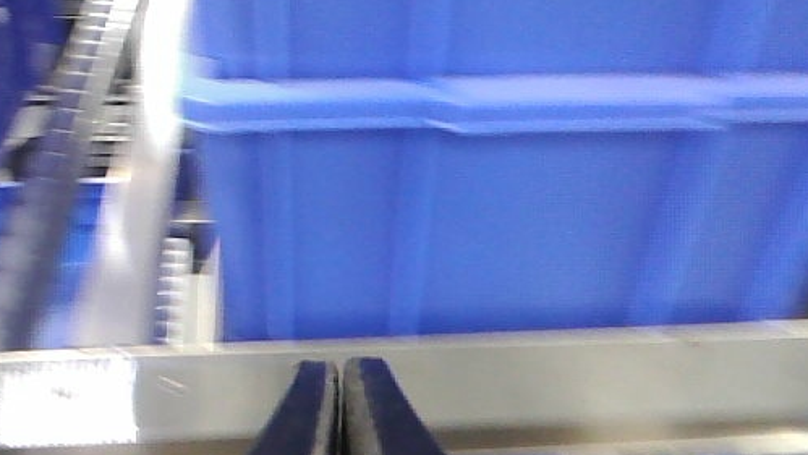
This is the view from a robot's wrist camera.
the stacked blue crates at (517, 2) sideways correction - 0.084m right
